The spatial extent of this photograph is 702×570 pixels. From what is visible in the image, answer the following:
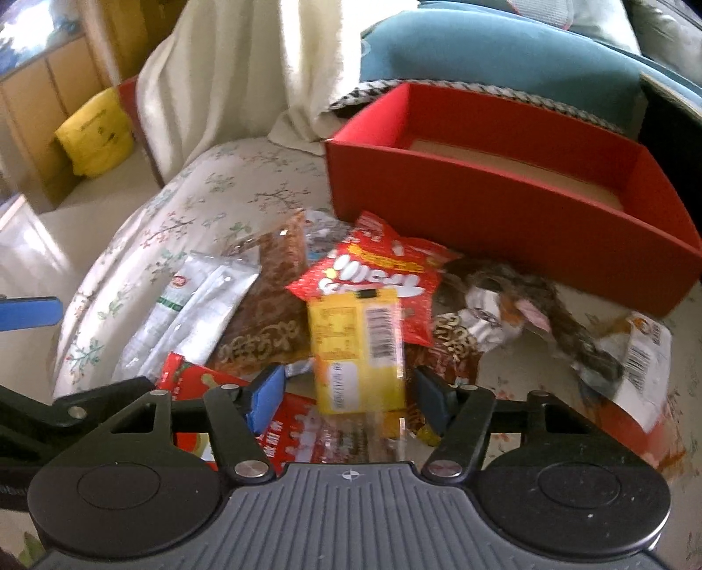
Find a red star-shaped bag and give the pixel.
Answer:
[377,280]

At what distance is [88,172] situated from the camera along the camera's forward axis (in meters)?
1.094

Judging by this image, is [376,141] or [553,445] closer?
[553,445]

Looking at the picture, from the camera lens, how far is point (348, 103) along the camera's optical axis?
12.29 inches

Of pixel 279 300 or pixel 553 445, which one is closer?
pixel 553 445

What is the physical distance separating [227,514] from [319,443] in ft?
0.347

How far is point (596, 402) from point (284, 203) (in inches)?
11.29

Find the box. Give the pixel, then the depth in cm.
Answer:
(504, 197), 17.6 cm

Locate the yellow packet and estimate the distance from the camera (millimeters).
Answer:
(360, 350), 151 millimeters

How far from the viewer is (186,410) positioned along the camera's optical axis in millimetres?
80

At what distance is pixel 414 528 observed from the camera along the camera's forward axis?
0.041 metres

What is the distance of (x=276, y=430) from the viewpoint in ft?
0.493

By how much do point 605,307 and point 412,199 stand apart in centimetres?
16.3

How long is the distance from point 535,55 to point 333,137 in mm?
266

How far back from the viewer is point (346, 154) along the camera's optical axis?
0.663 feet

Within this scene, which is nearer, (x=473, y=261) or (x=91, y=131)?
(x=473, y=261)

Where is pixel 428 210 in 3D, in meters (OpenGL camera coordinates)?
(0.052, 0.057, -0.210)

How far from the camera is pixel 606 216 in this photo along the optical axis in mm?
147

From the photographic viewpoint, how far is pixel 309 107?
1.004ft

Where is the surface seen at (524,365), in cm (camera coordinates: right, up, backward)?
(10.2, -4.1, -17.1)
